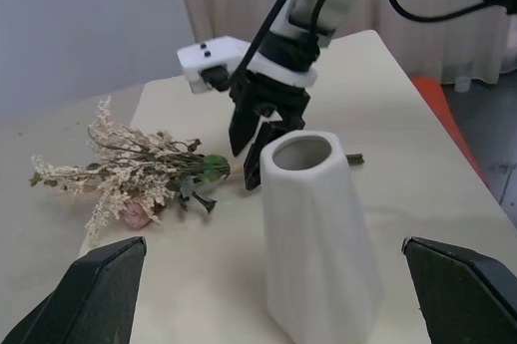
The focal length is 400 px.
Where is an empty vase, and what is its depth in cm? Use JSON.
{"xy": [315, 251], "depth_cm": 23.2}
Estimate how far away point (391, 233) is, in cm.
31.8
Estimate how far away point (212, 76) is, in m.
0.386
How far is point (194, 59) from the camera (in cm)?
38.5
